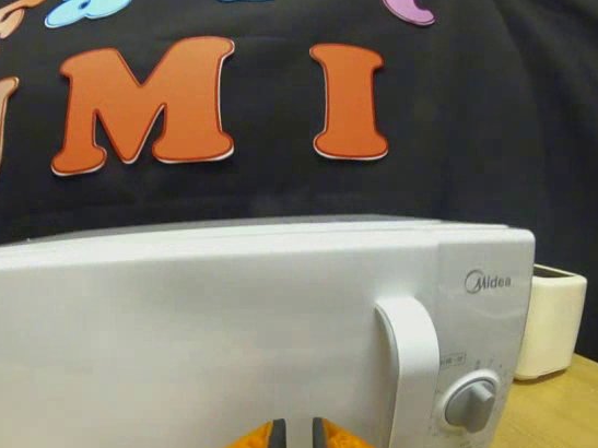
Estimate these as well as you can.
* **pixel [546, 248] depth from viewpoint (centimeters):** 60
* **est. distance pixel [480, 313] to the white box-shaped microwave oven near [161, 357] (centimeters):** 17
* **the white box-shaped microwave oven near [161, 357] distance from lens (centimeters):** 14
